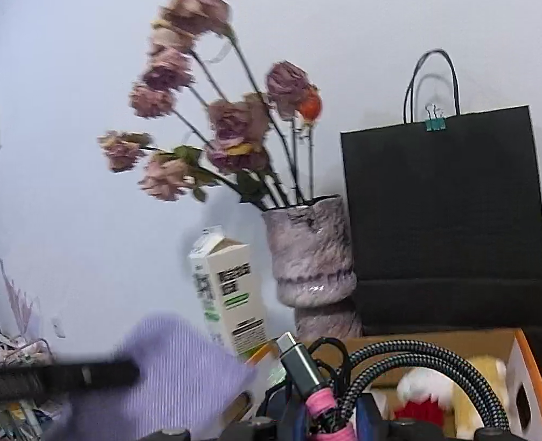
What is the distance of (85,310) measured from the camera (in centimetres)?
122.4

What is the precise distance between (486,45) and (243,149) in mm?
359

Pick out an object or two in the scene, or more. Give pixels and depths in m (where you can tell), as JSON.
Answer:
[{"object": "box", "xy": [537, 394], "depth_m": 0.249}, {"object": "coiled braided cable", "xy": [416, 362]}, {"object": "plush toy", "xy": [449, 389]}]

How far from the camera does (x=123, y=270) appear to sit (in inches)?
40.86

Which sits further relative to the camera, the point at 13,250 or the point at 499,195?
the point at 13,250

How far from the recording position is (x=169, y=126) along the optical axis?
83.8 centimetres

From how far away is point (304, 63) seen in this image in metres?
0.63

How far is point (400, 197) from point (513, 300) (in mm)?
185

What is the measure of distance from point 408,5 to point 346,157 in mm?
266

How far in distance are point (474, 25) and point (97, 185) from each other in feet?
3.16

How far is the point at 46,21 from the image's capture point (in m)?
1.15

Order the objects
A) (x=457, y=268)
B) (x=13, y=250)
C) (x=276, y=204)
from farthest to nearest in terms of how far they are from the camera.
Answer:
(x=13, y=250)
(x=276, y=204)
(x=457, y=268)

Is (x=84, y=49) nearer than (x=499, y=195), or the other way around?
(x=499, y=195)

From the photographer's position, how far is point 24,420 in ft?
4.67

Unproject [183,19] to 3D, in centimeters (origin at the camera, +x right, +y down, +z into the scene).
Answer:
(-9.5, -21.3, 37.5)

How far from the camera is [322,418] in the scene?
0.11 m

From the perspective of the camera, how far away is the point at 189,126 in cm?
72.2

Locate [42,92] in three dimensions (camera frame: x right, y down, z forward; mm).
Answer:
(-797, -484, 1189)
